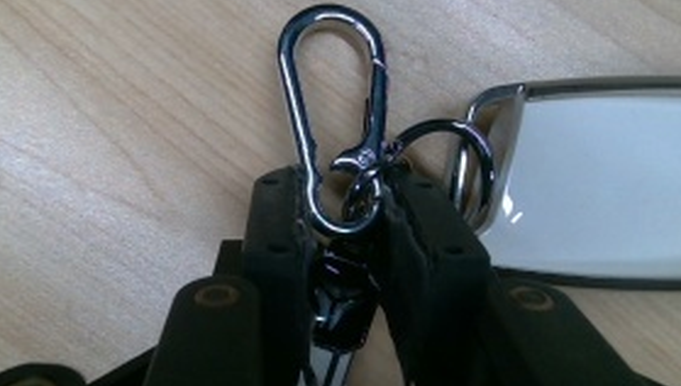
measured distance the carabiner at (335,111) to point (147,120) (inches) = 1.5
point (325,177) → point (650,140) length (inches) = 2.3
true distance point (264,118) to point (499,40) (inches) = 2.0
